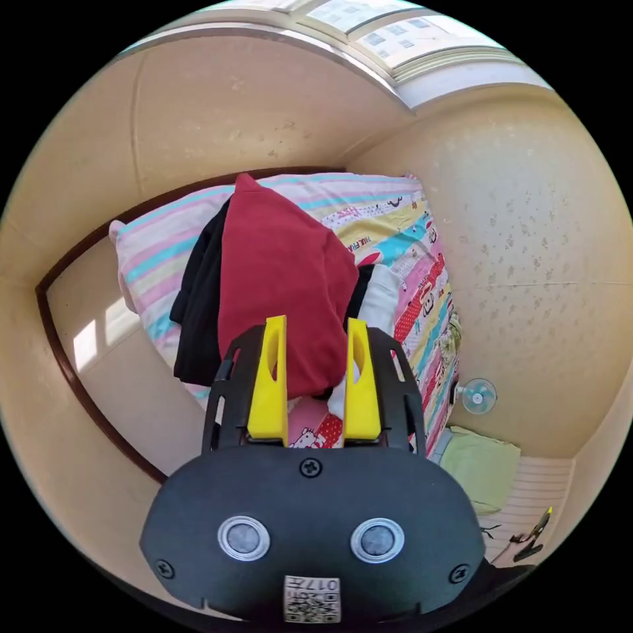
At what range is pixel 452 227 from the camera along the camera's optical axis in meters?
0.997

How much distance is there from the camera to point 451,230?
39.75 inches

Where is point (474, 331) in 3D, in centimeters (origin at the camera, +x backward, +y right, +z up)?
(-123.8, 131.3, -7.4)

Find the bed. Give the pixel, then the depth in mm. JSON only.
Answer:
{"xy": [422, 264], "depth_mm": 892}

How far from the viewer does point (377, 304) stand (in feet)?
1.187

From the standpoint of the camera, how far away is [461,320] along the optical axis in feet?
4.224

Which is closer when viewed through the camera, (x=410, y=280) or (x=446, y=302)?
(x=410, y=280)

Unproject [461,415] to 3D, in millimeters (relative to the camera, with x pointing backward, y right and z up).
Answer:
(-1738, 1783, -1153)

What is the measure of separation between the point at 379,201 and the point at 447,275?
924 mm

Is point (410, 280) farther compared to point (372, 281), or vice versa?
point (410, 280)

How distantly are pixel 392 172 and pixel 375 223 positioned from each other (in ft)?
3.215

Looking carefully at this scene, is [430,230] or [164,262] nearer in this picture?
[164,262]

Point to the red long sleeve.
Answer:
(280, 277)

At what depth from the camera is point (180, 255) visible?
242 millimetres

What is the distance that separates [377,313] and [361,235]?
0.321 m

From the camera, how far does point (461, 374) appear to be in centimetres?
150.6

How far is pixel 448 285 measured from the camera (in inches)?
46.45

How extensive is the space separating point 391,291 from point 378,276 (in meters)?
0.042

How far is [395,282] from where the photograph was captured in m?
0.398
